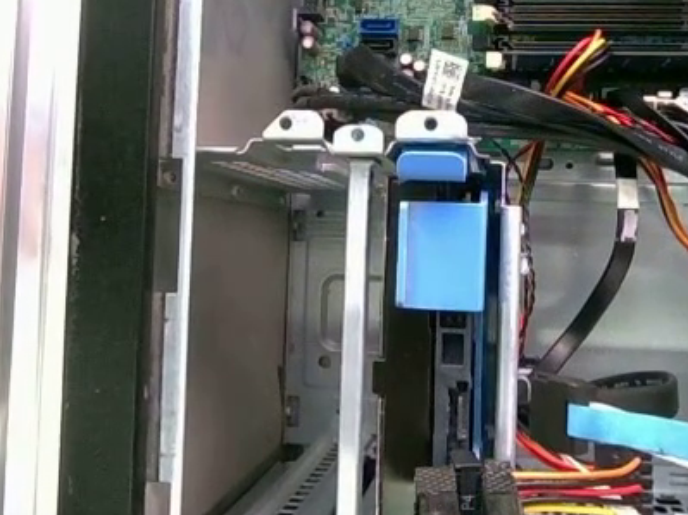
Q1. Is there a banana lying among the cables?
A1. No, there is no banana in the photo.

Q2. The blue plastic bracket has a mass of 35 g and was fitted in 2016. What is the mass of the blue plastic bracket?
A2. The blue plastic bracket has a mass of 35 g.

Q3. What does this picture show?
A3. It shows the inside of an open computer case with a metal drive cage, a blue plastic bracket, a circuit board and assorted cables.

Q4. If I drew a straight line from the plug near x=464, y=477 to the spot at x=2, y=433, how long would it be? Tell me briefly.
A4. Roughly 29.9cm in a straight line.

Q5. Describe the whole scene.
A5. The view looks into an open metal computer case. A blue plastic bracket sits in a metal cage in the middle, with part of a green circuit board above it. Black cables and red, orange and yellow wires run along the right side.

